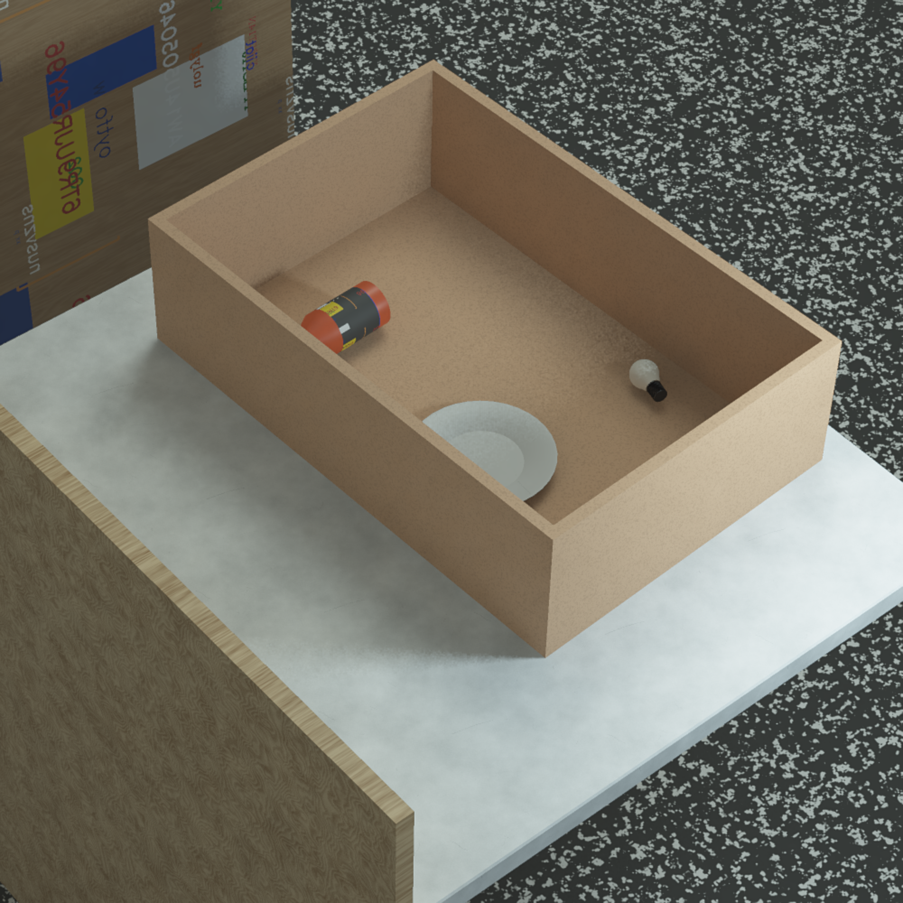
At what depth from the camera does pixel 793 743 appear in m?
3.54

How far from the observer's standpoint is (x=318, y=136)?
2967 mm

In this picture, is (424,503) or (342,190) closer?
(424,503)

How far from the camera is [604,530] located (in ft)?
8.61

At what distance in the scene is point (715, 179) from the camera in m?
4.31

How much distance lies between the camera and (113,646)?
2.67m

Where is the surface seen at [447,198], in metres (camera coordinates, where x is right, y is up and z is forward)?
(-0.005, 0.287, 3.150)

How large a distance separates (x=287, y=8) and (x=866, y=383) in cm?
108.9

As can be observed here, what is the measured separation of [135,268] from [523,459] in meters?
0.84

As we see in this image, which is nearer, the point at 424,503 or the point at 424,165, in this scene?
the point at 424,503

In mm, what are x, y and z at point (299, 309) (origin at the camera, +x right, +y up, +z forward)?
(-165, 155, 3019)

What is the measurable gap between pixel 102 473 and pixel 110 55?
2.100 feet

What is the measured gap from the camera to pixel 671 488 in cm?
267.5

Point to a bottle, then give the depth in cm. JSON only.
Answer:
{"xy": [349, 317], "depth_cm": 294.3}

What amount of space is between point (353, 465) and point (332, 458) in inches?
1.38

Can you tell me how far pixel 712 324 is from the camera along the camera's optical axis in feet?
9.47

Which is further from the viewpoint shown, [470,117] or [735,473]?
[470,117]

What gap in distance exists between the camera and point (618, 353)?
2.98 metres
